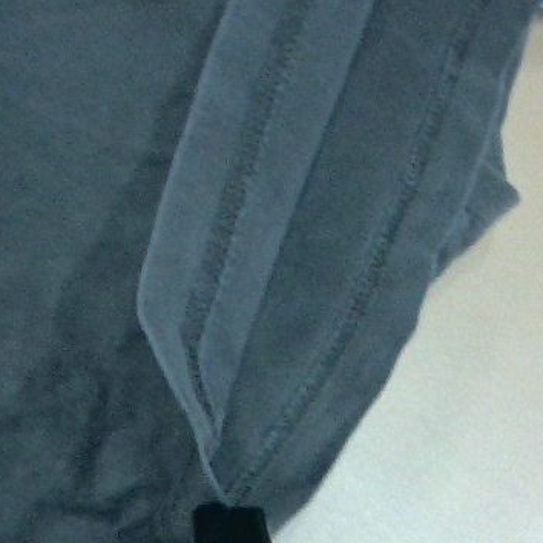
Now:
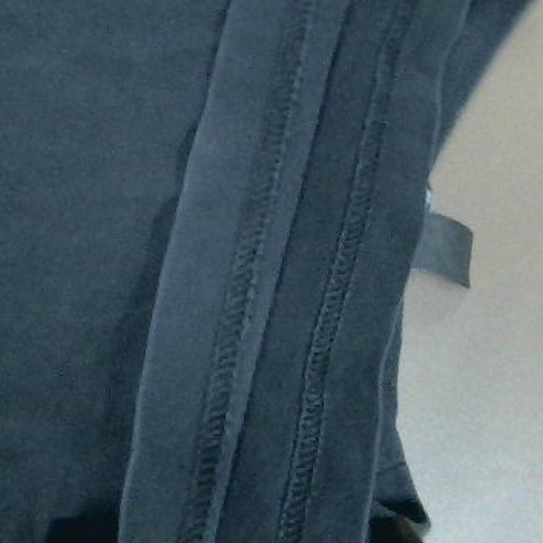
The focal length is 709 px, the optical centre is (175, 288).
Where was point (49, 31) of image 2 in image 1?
out of view
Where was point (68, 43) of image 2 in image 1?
out of view
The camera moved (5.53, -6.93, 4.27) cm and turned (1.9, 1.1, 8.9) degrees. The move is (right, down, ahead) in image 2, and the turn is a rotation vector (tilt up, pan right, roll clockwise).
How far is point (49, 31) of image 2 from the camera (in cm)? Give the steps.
Same point in image 1: out of view, so can't triangulate
Depth by eye ≈ 18.2 cm
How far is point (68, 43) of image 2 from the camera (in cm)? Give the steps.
Same point in image 1: out of view, so can't triangulate
Depth by eye ≈ 18.2 cm
